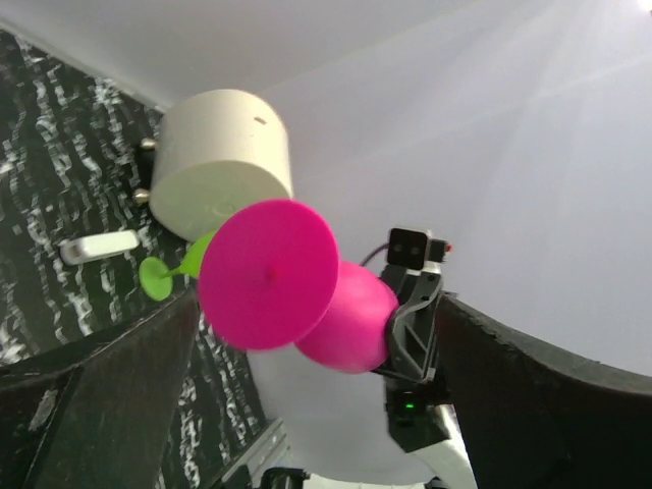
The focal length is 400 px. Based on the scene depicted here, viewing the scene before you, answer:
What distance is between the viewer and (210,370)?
0.72 m

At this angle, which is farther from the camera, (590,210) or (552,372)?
(590,210)

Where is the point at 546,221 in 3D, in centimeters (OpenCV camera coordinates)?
(42.3, -4.8, 73.6)

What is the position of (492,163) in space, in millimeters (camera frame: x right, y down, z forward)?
(339, -163, 775)

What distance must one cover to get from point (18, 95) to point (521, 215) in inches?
32.38

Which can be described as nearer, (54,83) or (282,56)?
(54,83)

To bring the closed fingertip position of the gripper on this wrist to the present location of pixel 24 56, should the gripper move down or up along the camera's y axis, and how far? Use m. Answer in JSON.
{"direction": "up", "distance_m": 0.284}

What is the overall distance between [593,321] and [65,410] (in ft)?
2.72

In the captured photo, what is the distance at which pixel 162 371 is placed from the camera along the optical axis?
0.381ft

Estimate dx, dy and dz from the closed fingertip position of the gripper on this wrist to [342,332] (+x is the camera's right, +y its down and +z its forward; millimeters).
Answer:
(17, 36, 106)

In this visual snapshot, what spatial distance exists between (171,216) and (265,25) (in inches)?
15.55

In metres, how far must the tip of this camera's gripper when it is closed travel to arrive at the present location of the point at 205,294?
0.07

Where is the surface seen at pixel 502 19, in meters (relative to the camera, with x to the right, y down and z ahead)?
(0.369, -0.455, 0.790)

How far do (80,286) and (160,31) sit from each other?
449 millimetres

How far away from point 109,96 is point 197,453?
62.2 cm

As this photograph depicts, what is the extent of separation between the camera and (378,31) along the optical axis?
2.803 feet

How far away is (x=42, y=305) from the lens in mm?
457

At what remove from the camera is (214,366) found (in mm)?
743

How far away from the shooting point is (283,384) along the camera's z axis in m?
0.91

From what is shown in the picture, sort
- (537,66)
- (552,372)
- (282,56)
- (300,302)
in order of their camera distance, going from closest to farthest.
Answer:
(552,372)
(300,302)
(537,66)
(282,56)

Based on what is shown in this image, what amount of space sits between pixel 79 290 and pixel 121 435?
0.50 m

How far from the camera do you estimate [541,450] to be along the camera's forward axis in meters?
0.07

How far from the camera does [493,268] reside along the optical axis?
0.76m

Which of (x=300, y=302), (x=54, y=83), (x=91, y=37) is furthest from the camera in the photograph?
(x=91, y=37)

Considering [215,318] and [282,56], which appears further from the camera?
[282,56]

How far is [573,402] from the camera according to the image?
0.07 m

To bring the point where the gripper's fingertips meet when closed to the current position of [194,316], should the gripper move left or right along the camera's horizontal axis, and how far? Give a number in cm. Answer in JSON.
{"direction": "left", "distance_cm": 4.4}
